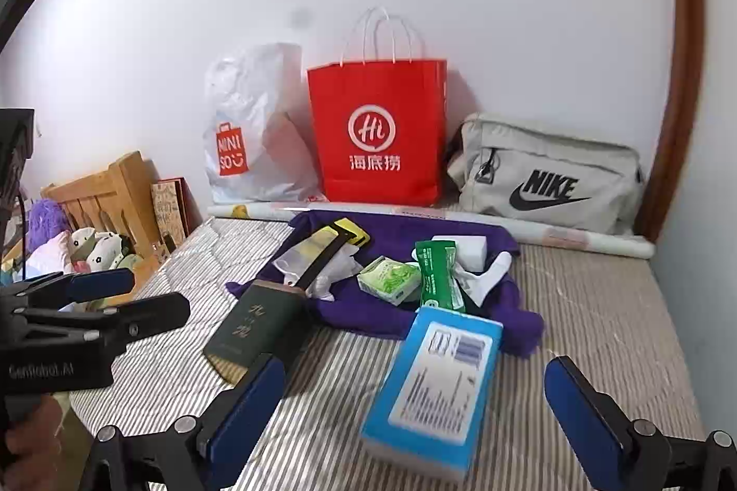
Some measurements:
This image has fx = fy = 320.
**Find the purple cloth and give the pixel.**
(377, 318)

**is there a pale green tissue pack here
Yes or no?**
Yes

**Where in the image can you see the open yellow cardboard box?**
I'd need a view that shows the open yellow cardboard box, and this one doesn't.

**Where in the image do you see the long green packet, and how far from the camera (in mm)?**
(439, 277), 397 mm

